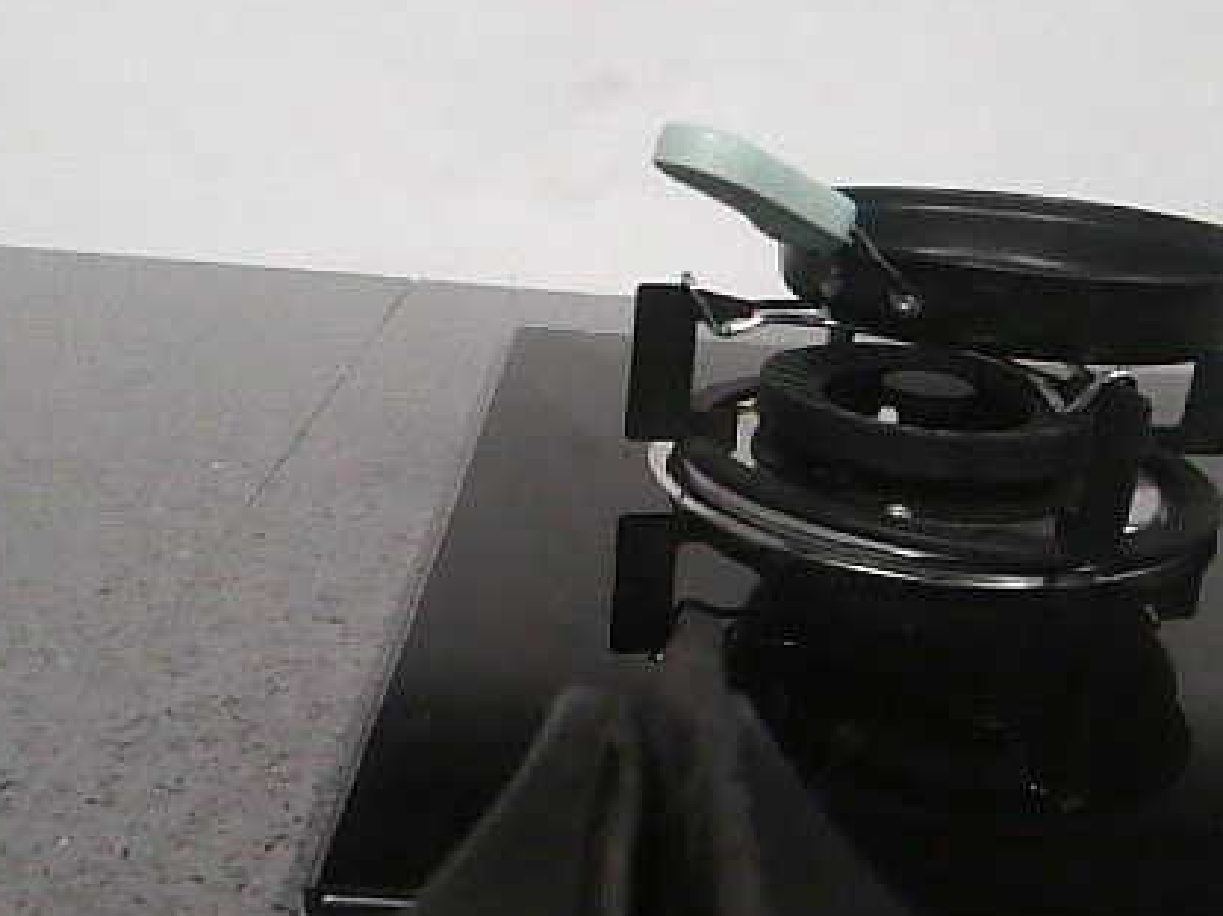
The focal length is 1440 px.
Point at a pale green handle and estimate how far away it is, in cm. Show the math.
Pixel: (788, 204)
Endpoints: (662, 136), (848, 237)
Size in the image = sqrt((848 - 662)^2 + (237 - 136)^2) = 212 px
Real size ≈ 5.6 cm
Distance from the camera = focal length * real size / size in the image = 1440 * 5.6 / 212 = 38.0 cm
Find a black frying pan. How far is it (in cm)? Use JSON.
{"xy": [991, 281], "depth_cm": 38.2}
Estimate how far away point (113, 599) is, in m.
0.367
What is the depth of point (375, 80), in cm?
69.7
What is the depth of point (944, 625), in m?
0.377
